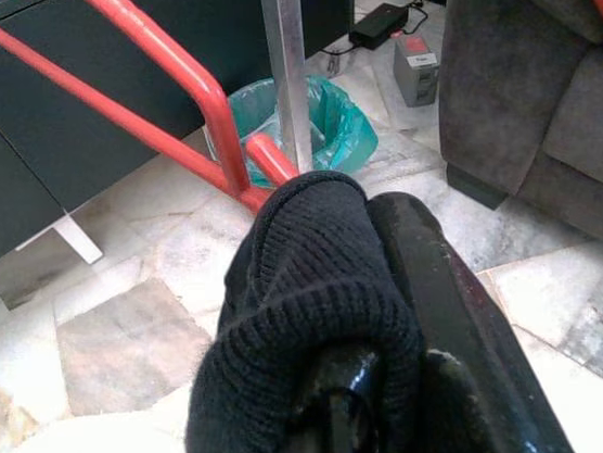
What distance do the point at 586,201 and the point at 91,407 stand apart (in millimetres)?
932

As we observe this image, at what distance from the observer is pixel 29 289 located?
0.94 m

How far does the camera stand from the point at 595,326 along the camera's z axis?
787 millimetres

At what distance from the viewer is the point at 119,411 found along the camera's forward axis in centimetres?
77.6

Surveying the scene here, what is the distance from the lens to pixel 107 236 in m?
1.01

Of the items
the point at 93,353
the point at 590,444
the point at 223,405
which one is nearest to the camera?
the point at 223,405

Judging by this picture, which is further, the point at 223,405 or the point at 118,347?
the point at 118,347

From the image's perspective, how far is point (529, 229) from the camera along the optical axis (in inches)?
35.95

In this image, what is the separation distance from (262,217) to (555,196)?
33.35 inches

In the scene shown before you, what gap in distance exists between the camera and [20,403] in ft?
2.63

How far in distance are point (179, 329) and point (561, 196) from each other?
0.74 metres

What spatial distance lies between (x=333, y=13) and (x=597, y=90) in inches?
21.83

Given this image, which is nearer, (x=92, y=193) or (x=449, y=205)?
(x=92, y=193)

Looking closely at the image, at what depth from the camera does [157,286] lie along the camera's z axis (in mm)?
918

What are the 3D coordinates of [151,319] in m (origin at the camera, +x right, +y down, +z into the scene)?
(-0.298, 0.185, 0.874)

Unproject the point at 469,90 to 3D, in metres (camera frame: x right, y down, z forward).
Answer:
(0.295, -0.239, 0.778)

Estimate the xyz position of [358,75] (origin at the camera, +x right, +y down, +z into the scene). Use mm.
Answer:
(166, -439, 1282)

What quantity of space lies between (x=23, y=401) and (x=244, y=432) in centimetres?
94.5

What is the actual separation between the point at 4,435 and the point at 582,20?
3.621 ft

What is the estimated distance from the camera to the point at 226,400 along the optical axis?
61 mm

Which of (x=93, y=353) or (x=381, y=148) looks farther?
(x=381, y=148)

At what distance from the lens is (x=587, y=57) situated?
599 mm

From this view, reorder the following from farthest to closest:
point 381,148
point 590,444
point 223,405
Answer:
point 381,148 → point 590,444 → point 223,405
